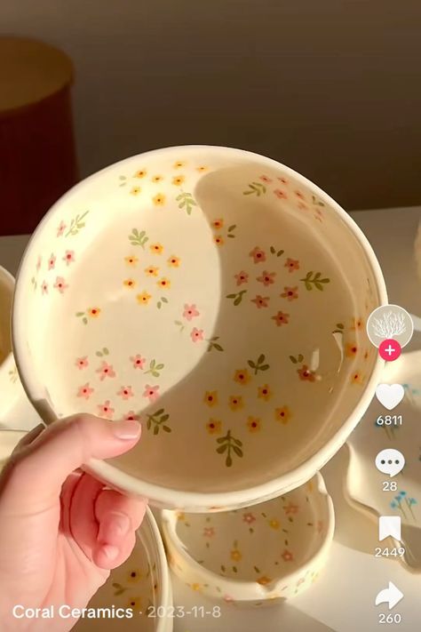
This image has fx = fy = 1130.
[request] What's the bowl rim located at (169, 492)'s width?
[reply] 17.0 cm
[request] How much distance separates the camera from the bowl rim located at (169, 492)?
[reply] 51.7 cm
